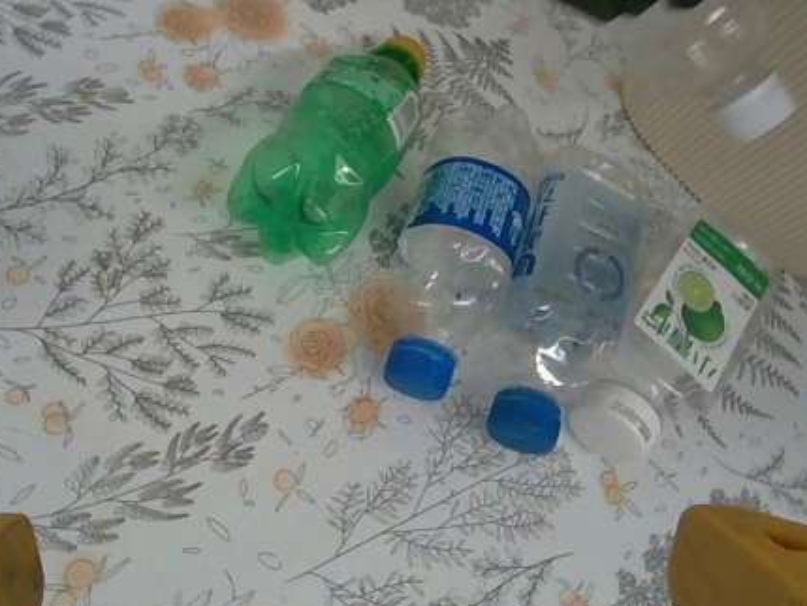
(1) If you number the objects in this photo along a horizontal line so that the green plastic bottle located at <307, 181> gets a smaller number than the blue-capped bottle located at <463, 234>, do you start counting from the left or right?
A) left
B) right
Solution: A
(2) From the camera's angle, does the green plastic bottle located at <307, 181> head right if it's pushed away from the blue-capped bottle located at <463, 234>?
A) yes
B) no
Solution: B
